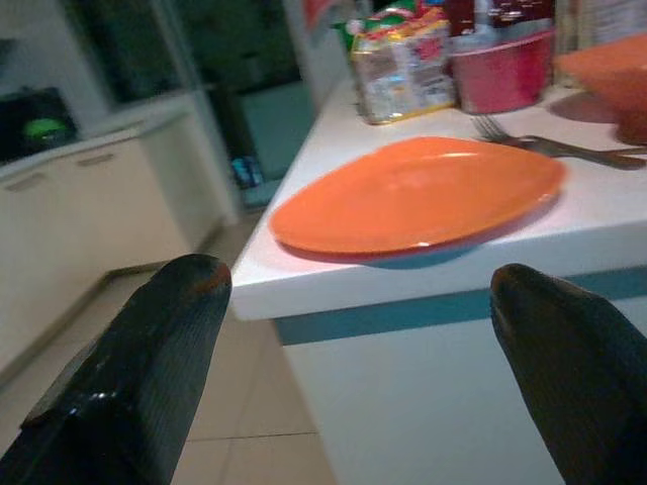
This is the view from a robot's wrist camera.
Seen from the camera, the point at 551,230 lies at a depth of 9.9 in.
From the camera's viewpoint, the closer of the point at 435,397 and the point at 162,373 is the point at 162,373.
The point at 551,230 lies at a distance from the point at 216,264 of about 8.9 in.
Looking at the point at 291,278 and the point at 216,264, the camera sits closer to the point at 216,264.
Along the camera's viewing axis, the point at 572,392 is 2.8 in out.
A straight line from the point at 291,278 to the point at 572,392 would be 8.9 in long.
